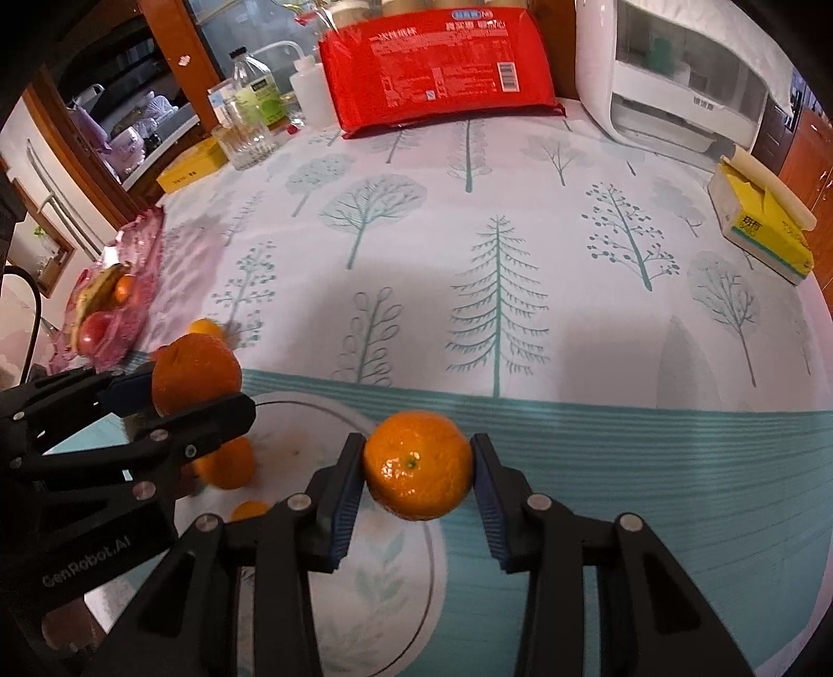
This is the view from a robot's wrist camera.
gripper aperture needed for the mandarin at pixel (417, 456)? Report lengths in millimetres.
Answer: 37 millimetres
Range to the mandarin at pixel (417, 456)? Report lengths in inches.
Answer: 3.9 inches
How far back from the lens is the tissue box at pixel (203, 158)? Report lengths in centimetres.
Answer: 38.7 centimetres
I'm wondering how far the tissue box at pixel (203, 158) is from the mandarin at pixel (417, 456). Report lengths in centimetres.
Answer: 61.6 centimetres
